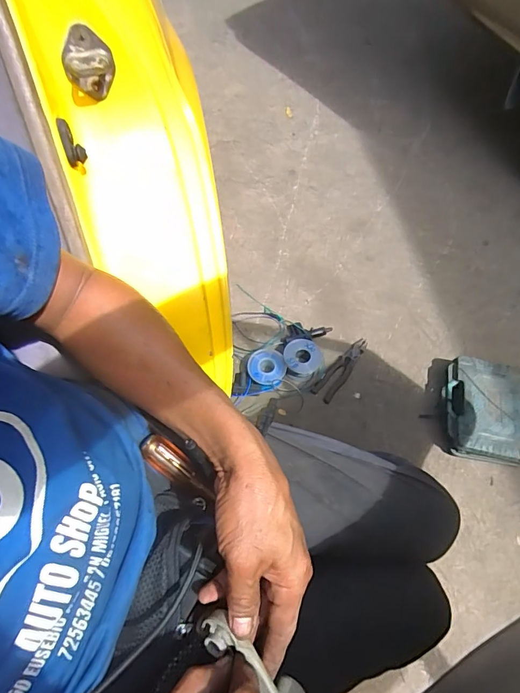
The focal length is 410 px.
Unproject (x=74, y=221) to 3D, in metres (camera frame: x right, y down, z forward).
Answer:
(-0.192, -0.129, 0.425)

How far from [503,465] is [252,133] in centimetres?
136.6

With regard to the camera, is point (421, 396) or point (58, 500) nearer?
point (58, 500)

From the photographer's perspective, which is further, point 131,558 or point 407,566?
point 407,566

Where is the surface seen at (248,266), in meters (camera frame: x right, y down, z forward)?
(-0.035, -0.241, 1.242)

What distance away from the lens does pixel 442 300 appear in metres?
1.169

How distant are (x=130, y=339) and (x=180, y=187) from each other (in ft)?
0.783

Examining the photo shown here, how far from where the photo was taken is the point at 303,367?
1.063m

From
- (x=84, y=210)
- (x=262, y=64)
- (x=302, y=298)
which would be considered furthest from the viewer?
(x=262, y=64)

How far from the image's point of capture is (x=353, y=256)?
1275mm

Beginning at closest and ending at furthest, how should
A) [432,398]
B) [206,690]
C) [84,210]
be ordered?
[206,690] → [84,210] → [432,398]

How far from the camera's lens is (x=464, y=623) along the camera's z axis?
83.3 cm

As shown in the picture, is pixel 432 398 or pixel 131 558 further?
pixel 432 398

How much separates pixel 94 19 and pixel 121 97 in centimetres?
7.0

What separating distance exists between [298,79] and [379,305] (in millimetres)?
1156

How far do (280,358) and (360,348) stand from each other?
0.227 meters

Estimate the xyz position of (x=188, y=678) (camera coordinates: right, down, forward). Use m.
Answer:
(-0.047, 0.220, 0.273)

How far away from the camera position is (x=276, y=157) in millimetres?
1453

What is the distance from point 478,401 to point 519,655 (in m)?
0.599

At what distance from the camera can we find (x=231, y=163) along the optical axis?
145.1 centimetres

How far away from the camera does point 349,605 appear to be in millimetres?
457

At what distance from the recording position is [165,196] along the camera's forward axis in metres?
0.490

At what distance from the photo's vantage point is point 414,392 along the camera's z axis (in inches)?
41.72
